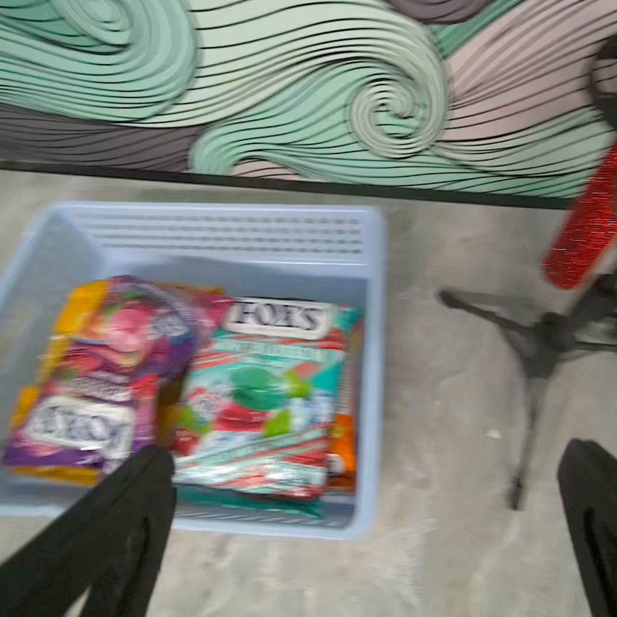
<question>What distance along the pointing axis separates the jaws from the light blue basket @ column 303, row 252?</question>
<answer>0.342 metres</answer>
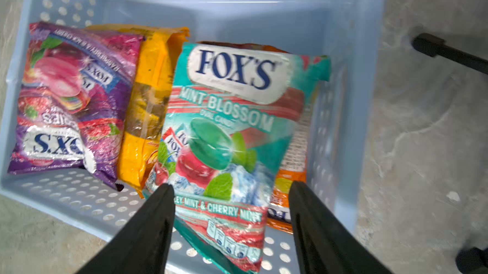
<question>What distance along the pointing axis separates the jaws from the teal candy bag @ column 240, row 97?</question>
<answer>0.074 metres</answer>
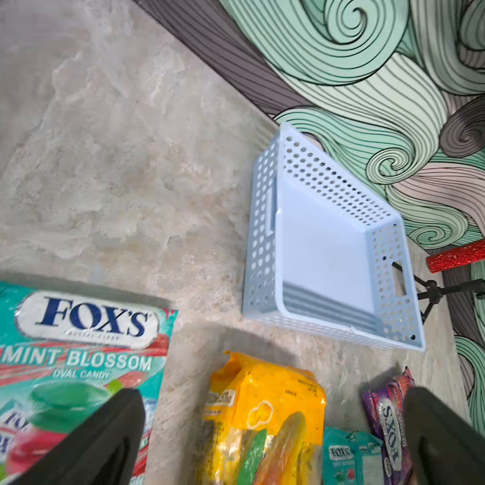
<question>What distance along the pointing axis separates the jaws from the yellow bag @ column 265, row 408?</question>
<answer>0.107 metres</answer>
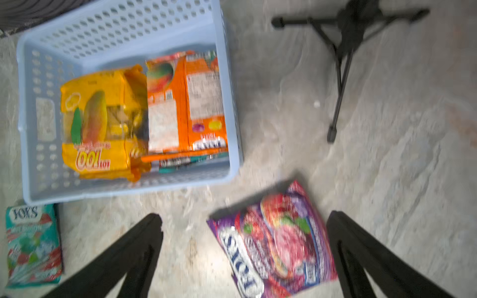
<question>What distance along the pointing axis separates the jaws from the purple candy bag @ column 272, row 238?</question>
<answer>0.089 metres</answer>
